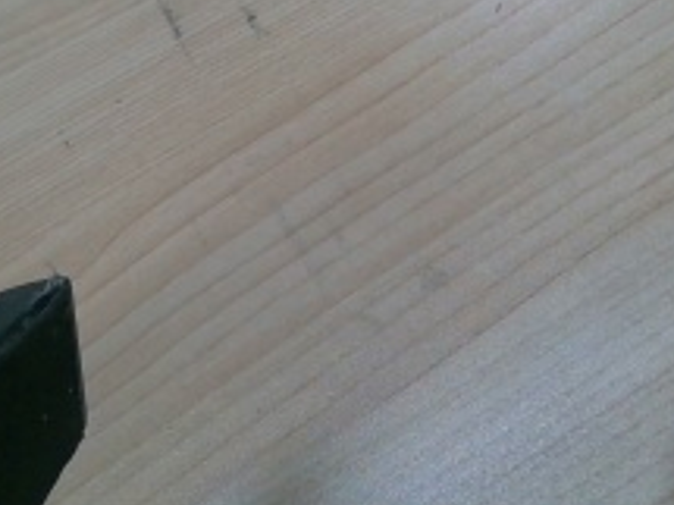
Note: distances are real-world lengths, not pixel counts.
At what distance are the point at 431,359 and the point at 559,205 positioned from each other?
0.04 m

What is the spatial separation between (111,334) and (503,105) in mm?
104

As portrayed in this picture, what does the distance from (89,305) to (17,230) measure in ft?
0.12

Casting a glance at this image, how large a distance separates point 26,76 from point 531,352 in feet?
0.56

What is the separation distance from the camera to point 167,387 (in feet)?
0.47

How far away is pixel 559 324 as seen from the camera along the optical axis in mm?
129

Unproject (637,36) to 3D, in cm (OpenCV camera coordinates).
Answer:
(6.9, -4.9, 15.7)

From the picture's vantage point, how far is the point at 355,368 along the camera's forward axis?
0.14m

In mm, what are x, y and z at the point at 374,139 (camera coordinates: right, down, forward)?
(9, -27, 162)

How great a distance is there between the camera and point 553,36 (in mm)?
163

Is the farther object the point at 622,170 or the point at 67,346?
the point at 622,170

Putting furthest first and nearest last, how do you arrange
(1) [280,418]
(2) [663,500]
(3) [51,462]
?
(1) [280,418]
(2) [663,500]
(3) [51,462]

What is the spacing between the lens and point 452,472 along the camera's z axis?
4.78 inches

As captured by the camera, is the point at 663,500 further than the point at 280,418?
No

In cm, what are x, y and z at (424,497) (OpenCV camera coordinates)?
(1.6, 4.4, 12.1)

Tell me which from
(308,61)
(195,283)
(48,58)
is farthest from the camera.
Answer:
(48,58)

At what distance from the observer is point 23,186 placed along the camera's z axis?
185 mm

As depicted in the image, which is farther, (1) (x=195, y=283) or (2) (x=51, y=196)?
(2) (x=51, y=196)

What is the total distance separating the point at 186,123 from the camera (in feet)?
0.59

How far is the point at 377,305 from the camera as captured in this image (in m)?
0.14

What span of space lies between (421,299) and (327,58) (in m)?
0.07

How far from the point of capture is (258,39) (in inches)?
7.45
